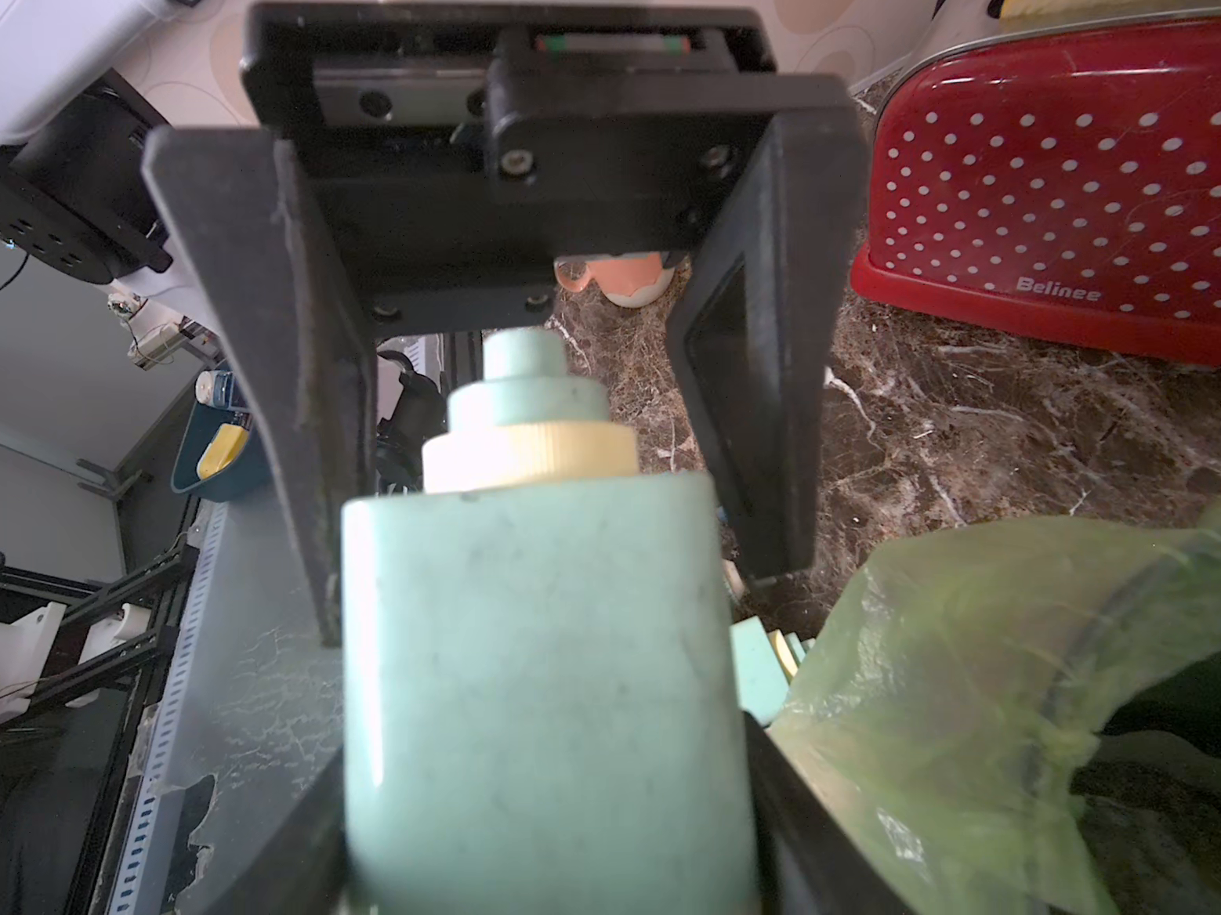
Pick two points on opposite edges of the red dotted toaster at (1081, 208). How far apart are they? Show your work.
Real span ≈ 18.8 cm
Edges: (1081, 23), (1081, 345)
Span in pixels = 345 - 23 = 322 px
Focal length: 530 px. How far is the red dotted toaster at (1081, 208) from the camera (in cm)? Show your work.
Depth = focal length × real span / span in pixels = 530 × 18.8 / 322 = 30.9 cm
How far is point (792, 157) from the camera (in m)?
0.096
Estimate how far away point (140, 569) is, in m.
0.785
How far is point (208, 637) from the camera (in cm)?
67.6
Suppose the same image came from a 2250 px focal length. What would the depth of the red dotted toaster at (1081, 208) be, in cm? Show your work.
Depth = focal length × real span / span in pixels = 2250 × 18.8 / 322 = 131.4 cm
